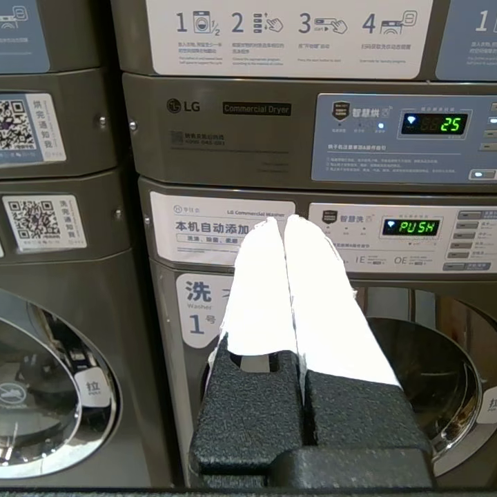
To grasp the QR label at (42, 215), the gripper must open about 3.8 inches.
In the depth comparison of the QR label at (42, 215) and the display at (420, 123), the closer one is the display.
